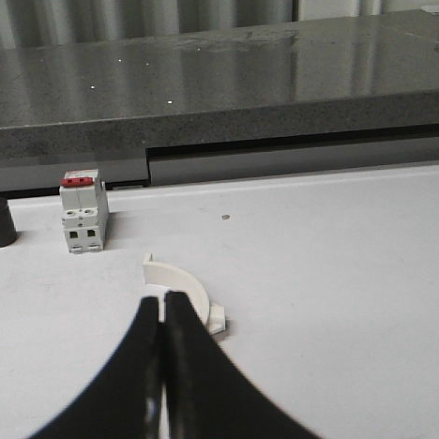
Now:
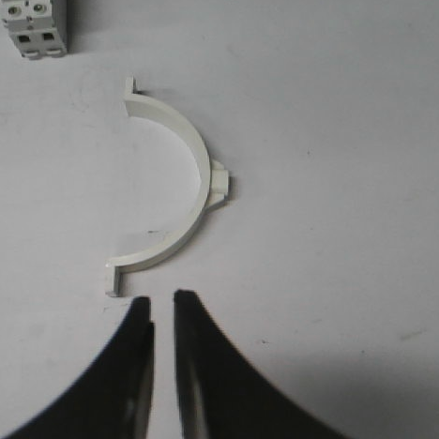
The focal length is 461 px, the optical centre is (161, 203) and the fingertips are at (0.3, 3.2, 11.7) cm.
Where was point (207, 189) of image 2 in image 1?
[206, 319]
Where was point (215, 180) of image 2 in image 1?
[213, 313]
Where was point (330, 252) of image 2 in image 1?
[321, 373]
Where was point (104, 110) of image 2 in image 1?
[126, 280]
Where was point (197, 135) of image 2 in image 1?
[199, 284]
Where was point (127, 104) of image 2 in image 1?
[144, 270]
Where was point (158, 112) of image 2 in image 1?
[169, 272]
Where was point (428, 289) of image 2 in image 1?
[417, 400]
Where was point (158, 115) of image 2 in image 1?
[168, 277]
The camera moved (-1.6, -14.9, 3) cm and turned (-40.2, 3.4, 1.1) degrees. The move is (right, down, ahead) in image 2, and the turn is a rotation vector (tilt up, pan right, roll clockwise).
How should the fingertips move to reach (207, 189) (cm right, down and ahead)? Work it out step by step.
Same point in image 1: (206, 319)
Lens distortion: small
Without the rotation = (206, 319) rotated by (40.2, -3.4, -1.1) degrees = (179, -23)
Parallax in y = -23 - 189 = -212 px
Pixels from centre = -23 - 203 = -226 px
Depth = (focal length · move down - pixels from centre · move ahead) / parallax = (461 · (-14.9) - (-226) · 3) / (-212) = (-6868.9 - (-678)) / (-212) = -6190.9 / (-212) = 29.2 cm
Right of the camera = (x - centre x) · depth / focal length = (207 - 161) · 29.2 / 461 = 2.9 cm
Down from the camera = (y - centre y) · depth / focal length = (189 - 203) · 29.2 / 461 = -0.9 cm
From the fingertips = (right, down, depth) - fingertips = (2.9, -0.9, 29.2) - (0.3, 3.2, 11.7) = (2.6, -4.1, 17.5) cm
Between the fingers? no
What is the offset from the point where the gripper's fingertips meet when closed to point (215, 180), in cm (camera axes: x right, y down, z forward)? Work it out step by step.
Same point in image 1: (213, 313)
Lens distortion: small
Without the rotation = (213, 313) rotated by (40.2, -3.4, -1.1) degrees = (187, -30)
Parallax in y = -30 - 180 = -210 px
Pixels from centre = -30 - 203 = -233 px
Depth = (focal length · move down - pixels from centre · move ahead) / parallax = (461 · (-14.9) - (-233) · 3) / (-210) = (-6868.9 - (-699)) / (-210) = -6169.9 / (-210) = 29.4 cm
Right of the camera = (x - centre x) · depth / focal length = (215 - 161) · 29.4 / 461 = 3.4 cm
Down from the camera = (y - centre y) · depth / focal length = (180 - 203) · 29.4 / 461 = -1.5 cm
From the fingertips = (right, down, depth) - fingertips = (3.4, -1.5, 29.4) - (0.3, 3.2, 11.7) = (3.1, -4.7, 17.7) cm
Between the fingers? no
